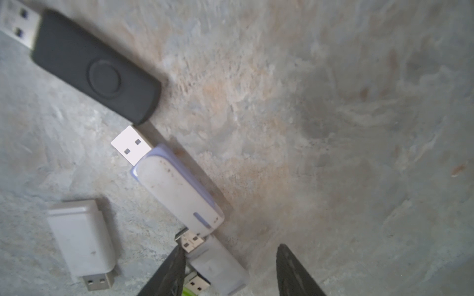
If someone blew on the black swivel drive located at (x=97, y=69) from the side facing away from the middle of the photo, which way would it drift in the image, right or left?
right
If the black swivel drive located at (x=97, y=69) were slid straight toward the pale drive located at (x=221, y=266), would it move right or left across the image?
right
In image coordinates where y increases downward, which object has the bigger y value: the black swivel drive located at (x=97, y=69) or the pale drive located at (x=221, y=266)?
the pale drive
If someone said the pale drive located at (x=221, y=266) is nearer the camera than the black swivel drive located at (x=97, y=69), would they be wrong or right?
wrong
